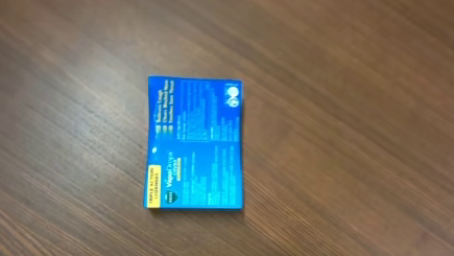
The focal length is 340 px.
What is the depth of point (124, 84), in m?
0.316
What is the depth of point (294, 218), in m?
0.315
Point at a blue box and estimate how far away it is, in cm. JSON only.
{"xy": [195, 157], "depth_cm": 28.2}
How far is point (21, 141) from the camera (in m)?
0.298
